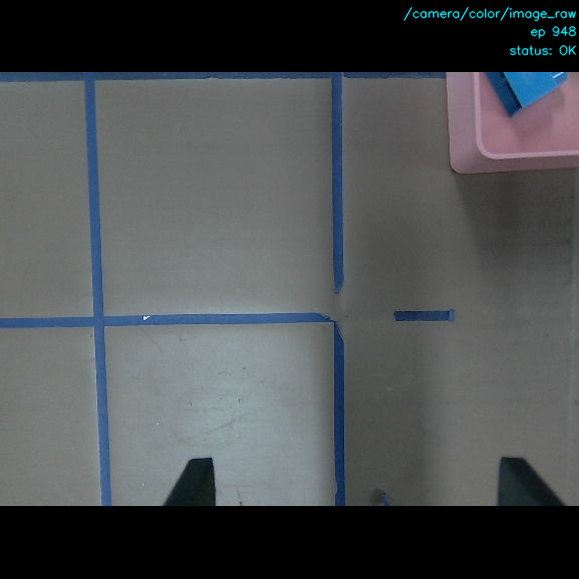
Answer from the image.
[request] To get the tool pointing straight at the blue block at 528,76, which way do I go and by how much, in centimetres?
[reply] right 17.2, up 22.8
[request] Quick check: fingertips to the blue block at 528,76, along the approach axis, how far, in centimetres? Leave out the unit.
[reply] 29.3
